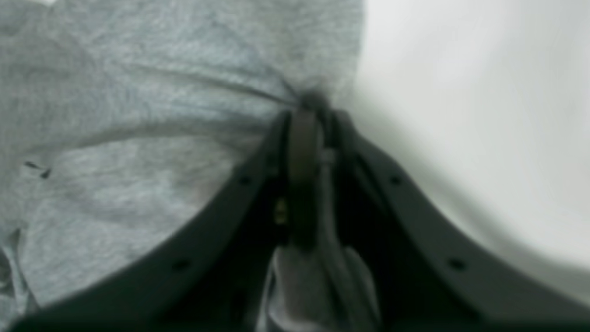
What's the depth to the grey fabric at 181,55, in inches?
5.2 in
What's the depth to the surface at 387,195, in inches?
3.0 in
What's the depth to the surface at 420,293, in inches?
2.5 in
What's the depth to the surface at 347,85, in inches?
4.6 in
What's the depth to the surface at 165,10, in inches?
5.1 in
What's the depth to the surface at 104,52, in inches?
5.6 in
